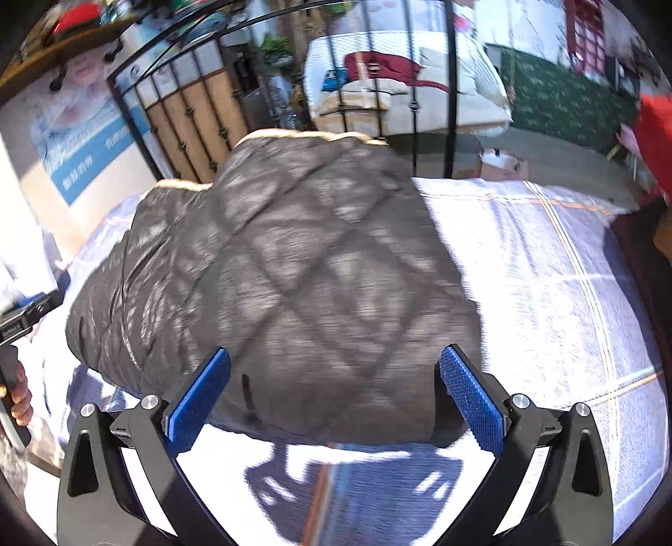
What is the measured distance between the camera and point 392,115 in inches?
44.96

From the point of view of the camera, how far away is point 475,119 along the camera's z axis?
3.345 feet

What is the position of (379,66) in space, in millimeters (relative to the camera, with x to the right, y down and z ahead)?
(272, -1258, 1193)

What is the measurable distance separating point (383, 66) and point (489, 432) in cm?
176.0

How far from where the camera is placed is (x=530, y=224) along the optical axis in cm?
32.2

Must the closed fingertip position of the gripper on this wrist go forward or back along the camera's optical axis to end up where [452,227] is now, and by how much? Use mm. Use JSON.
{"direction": "forward", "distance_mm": 210}

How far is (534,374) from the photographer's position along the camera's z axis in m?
0.198

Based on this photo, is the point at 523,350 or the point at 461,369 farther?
the point at 523,350

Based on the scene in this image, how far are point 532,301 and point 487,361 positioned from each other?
10.6cm

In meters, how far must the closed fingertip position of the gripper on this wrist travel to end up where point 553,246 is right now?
0.376

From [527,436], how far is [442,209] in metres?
0.367

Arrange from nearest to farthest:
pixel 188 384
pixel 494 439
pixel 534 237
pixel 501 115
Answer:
pixel 494 439
pixel 188 384
pixel 534 237
pixel 501 115

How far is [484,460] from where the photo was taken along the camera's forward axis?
0.155 meters

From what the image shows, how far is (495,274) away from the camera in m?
0.283

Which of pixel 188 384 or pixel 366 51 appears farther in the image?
pixel 366 51

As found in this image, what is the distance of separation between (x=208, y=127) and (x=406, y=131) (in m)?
0.962

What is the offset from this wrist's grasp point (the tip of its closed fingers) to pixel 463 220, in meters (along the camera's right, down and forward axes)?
(0.190, -0.112, 0.217)

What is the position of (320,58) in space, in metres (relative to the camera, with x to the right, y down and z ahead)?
(-0.093, -1.379, 1.247)

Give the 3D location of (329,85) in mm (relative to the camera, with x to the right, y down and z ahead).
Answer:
(-32, -1139, 1282)

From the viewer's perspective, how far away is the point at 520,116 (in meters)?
1.386

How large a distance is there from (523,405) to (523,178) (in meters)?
1.238

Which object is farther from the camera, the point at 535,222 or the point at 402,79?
the point at 402,79

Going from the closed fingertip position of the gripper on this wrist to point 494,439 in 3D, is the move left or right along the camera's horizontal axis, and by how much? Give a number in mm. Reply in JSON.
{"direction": "right", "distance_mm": 49}

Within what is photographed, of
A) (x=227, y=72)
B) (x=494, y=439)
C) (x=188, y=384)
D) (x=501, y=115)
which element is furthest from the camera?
(x=501, y=115)

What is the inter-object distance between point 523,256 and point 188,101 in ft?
3.644

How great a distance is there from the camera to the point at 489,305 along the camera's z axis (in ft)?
0.853

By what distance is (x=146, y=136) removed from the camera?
2.704 feet
